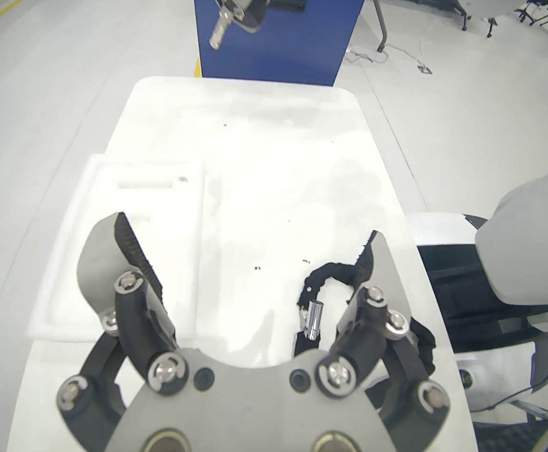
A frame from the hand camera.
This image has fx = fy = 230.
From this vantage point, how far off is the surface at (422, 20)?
111.7 inches.
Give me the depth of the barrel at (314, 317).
11.7 inches.
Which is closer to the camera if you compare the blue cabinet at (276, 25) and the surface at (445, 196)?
The blue cabinet at (276, 25).
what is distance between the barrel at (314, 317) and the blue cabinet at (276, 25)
26.4 inches.
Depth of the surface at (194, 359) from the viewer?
2.4 inches.
